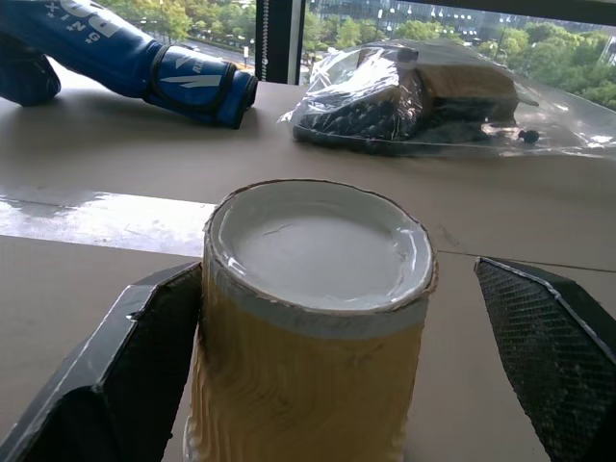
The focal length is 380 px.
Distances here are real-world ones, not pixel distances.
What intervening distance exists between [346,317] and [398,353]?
14 mm

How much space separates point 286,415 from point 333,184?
58mm

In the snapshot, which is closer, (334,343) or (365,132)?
(334,343)

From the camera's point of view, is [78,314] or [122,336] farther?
[78,314]

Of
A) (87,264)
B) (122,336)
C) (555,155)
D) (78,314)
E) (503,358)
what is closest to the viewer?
(122,336)

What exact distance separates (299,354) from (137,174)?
22.3 cm

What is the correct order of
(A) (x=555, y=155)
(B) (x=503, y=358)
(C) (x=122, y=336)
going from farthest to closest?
1. (A) (x=555, y=155)
2. (B) (x=503, y=358)
3. (C) (x=122, y=336)

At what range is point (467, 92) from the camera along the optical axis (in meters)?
0.378

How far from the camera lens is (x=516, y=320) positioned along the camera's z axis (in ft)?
0.270

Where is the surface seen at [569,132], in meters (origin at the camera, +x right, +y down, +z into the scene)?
(0.252, -0.096, 0.355)

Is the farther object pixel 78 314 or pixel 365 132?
pixel 365 132

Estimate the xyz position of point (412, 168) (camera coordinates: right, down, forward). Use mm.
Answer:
(84, -49, 291)

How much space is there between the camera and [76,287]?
0.158m

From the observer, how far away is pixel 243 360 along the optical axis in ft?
0.243

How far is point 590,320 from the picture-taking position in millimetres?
64

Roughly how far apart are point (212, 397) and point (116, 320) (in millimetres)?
30

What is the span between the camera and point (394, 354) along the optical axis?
72 millimetres

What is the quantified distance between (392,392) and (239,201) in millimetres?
54

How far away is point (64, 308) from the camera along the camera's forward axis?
147mm

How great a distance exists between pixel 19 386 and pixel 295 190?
0.358 feet

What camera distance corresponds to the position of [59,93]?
1.326 feet

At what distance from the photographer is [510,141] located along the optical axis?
349 millimetres

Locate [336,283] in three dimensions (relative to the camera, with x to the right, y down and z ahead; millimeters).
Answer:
(7, 10, 76)
